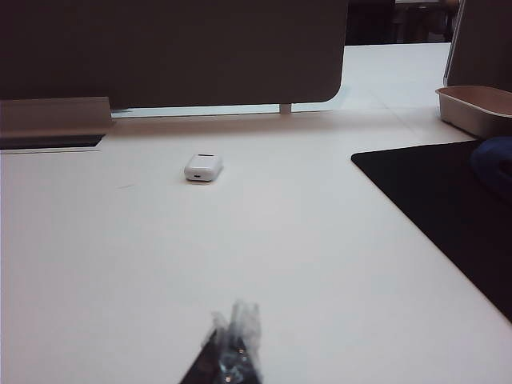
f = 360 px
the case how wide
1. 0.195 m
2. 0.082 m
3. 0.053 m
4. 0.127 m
3.
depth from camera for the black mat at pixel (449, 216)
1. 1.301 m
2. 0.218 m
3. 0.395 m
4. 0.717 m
3.
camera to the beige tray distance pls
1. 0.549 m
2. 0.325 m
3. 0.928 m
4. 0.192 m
1.
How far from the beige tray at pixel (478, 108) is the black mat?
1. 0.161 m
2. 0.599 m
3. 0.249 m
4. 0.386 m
3.
